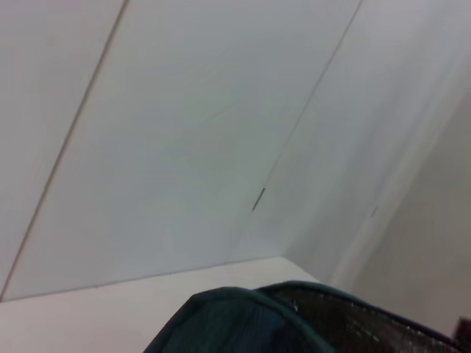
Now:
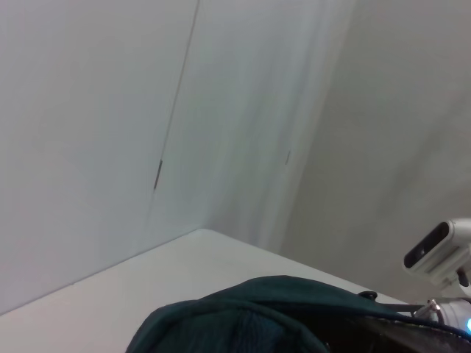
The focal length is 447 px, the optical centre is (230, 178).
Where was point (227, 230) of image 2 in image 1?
[301, 265]
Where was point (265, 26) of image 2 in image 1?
[383, 84]
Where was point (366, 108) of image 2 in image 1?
[466, 179]
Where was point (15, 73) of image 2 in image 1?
[183, 94]
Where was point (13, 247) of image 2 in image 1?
[141, 229]
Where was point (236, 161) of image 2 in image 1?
[326, 202]
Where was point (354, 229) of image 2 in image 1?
[427, 299]
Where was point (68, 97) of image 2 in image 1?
[212, 119]
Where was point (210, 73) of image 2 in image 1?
[325, 118]
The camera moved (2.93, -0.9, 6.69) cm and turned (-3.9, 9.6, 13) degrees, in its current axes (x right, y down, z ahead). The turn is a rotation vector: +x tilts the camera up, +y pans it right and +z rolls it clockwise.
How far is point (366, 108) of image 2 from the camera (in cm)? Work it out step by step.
Match in image 1: (466, 179)
Lens distortion: small
Without the rotation = (466, 179) rotated by (3.9, -9.6, -13) degrees = (370, 108)
Shift in x = 370 − 366 = 4 px, too small to triangulate
Estimated depth ≈ 156.2 cm
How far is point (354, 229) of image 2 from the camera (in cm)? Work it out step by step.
Match in image 1: (427, 299)
Lens distortion: small
Without the rotation = (427, 299) rotated by (3.9, -9.6, -13) degrees = (359, 225)
Shift in x = 359 − 354 = 5 px, too small to triangulate
Estimated depth ≈ 162.1 cm
